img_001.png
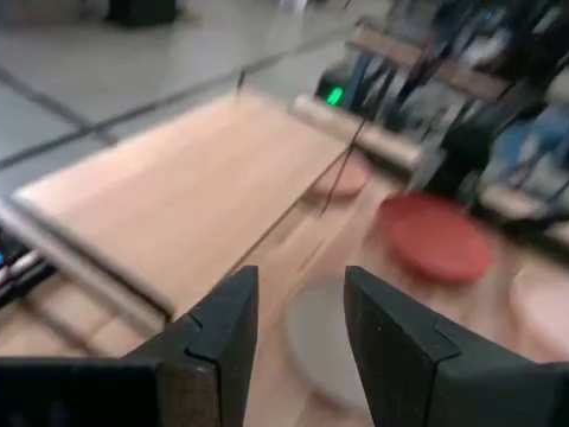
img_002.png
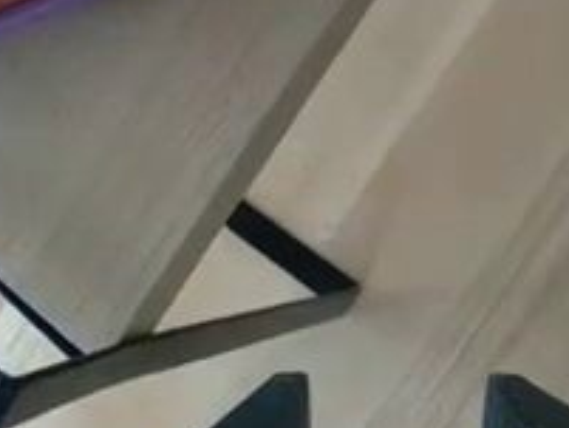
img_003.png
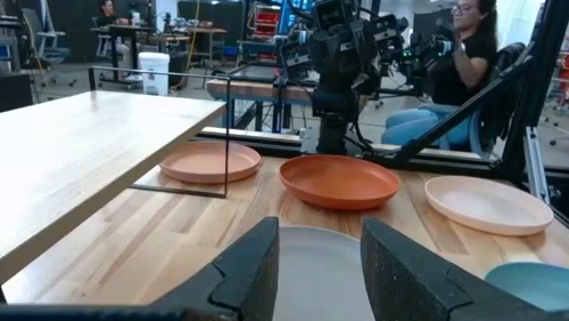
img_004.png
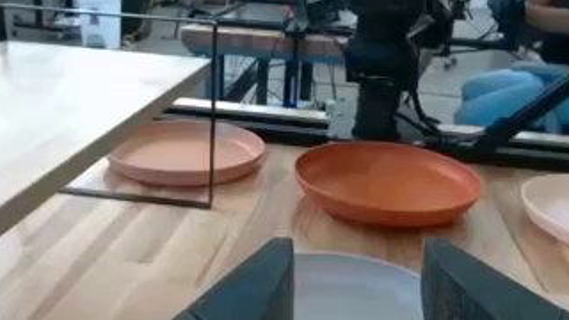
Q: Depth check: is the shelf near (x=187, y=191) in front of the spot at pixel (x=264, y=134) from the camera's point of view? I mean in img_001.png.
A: Yes.
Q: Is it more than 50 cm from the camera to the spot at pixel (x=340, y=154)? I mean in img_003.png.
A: Yes.
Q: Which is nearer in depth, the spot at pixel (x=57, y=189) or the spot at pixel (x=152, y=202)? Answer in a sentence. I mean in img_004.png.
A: The spot at pixel (x=57, y=189) is nearer.
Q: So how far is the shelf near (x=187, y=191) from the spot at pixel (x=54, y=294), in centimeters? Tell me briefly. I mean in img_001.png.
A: ~20.1 cm
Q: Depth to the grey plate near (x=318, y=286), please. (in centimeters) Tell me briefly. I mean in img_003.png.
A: 37.6 cm, roughly.
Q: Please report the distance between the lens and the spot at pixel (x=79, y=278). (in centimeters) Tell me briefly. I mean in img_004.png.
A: 44.5 cm, roughly.
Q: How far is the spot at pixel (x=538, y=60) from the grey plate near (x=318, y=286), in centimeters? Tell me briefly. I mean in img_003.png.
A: roughly 59.4 cm
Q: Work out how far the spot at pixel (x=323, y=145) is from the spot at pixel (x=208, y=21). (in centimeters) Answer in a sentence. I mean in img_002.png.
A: My estimate is 15.0 cm.
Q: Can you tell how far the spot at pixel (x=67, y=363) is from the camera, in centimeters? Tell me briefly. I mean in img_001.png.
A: Roughly 3.5 cm from the viewpoint.
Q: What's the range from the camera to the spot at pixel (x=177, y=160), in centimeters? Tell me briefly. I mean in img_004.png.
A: Looks like 67.4 cm.
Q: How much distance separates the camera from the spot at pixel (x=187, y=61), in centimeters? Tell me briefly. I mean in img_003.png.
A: Somewhere near 396.2 cm.
